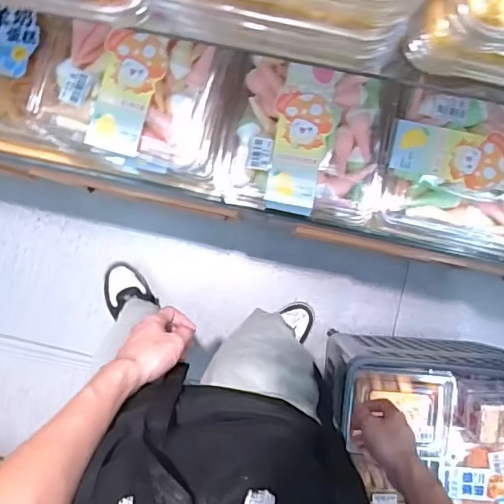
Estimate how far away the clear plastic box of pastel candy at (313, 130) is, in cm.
66.1
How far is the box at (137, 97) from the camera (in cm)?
61.8
